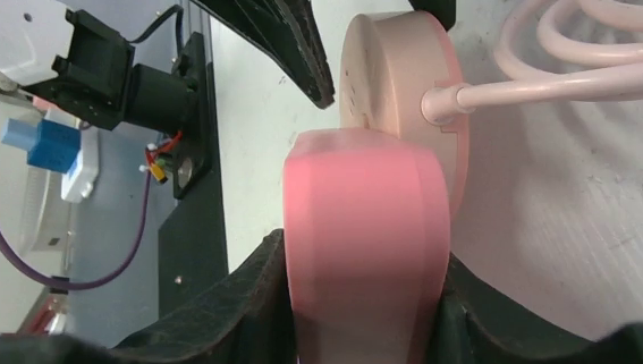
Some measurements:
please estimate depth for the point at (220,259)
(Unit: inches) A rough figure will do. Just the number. 17
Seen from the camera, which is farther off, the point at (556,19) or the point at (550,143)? point at (550,143)
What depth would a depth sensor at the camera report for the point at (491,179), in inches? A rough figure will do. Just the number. 9
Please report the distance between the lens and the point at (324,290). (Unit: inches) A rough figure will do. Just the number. 4
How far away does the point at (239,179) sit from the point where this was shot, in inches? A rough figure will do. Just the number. 17
